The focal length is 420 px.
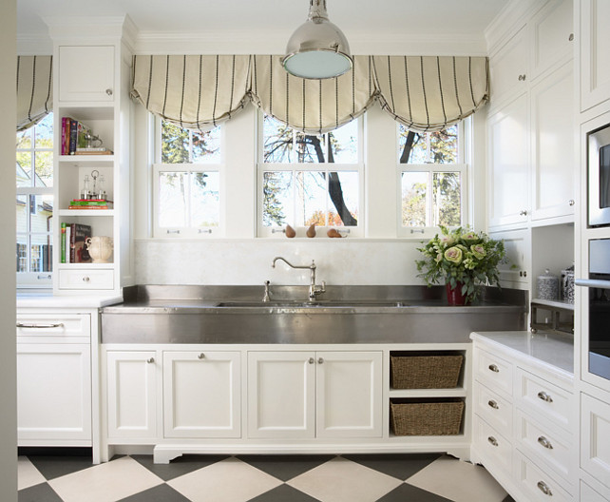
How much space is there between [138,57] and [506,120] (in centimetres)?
258

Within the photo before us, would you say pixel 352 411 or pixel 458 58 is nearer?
pixel 352 411

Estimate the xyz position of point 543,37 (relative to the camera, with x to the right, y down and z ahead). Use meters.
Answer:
(1.33, -1.20, 2.38)

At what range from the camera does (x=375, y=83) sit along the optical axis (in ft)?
9.90

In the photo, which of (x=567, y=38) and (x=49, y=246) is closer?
(x=567, y=38)

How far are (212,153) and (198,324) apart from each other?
1.36 meters

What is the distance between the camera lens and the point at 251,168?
3066 millimetres

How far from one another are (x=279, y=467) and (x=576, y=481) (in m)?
1.51

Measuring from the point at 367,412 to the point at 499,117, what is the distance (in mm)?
2125

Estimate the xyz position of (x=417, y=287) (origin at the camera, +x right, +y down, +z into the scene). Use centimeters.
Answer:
(82, 27, 308)

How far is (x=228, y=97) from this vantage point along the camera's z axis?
3.01 m

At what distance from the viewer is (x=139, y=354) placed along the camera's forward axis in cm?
253

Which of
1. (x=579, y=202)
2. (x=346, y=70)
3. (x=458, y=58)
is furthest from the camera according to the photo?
(x=458, y=58)

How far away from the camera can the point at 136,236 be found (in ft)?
10.2

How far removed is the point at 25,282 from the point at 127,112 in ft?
4.84

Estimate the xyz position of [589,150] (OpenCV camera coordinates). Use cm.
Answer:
(102, -36, 152)

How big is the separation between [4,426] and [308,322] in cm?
192

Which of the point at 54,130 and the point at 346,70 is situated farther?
the point at 54,130

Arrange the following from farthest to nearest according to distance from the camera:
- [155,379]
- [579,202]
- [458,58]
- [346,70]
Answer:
[458,58]
[155,379]
[346,70]
[579,202]

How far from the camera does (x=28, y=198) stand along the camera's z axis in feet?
10.5

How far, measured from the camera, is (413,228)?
3.17 metres

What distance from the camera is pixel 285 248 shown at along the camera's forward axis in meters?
3.07

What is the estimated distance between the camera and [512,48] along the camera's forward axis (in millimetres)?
2713
